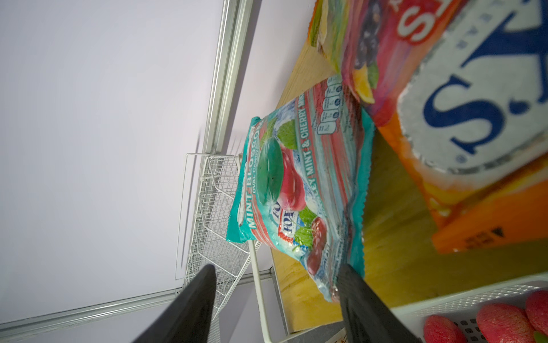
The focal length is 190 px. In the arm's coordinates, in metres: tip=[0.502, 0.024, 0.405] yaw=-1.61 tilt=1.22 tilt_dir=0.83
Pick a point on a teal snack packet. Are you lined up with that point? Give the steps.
Teal snack packet: pixel (302, 190)
Where the gripper would land if it went straight down: (324, 265)
Offset right in the image ≈ -0.018 m
Offset up in the image ≈ 0.040 m
Image right, in the arm's axes = (cos(yaw), sin(yaw)) = (cos(-1.61), sin(-1.61)) = (-0.039, -0.999)
Image up, in the arm's axes = (-sin(yaw), cos(yaw)) = (0.999, -0.039)
Move = offset right · image right + offset up · image up = -0.018 · (-0.039, -0.999) + 0.040 · (0.999, -0.039) = (0.041, 0.016) m
Goal = tip + move = (0.502, 0.024) + (0.041, 0.016) = (0.543, 0.040) m
Distance to move = √(0.041² + 0.016²) = 0.044 m
Lined up (within 0.02 m)? 0.044 ≥ 0.02, so no
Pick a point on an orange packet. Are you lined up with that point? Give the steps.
Orange packet: pixel (474, 119)
Where the gripper would land if it went straight down: (324, 265)
Offset right in the image ≈ 0.071 m
Offset up in the image ≈ 0.055 m
Image right, in the arm's axes = (cos(yaw), sin(yaw)) = (cos(-1.61), sin(-1.61)) = (-0.039, -0.999)
Image up, in the arm's axes = (-sin(yaw), cos(yaw)) = (0.999, -0.039)
Move = offset right · image right + offset up · image up = 0.071 · (-0.039, -0.999) + 0.055 · (0.999, -0.039) = (0.052, -0.073) m
Goal = tip + move = (0.502, 0.024) + (0.052, -0.073) = (0.554, -0.049) m
Distance to move = √(0.052² + (-0.073)²) = 0.090 m
Lined up (within 0.02 m)? 0.090 ≥ 0.02, so no
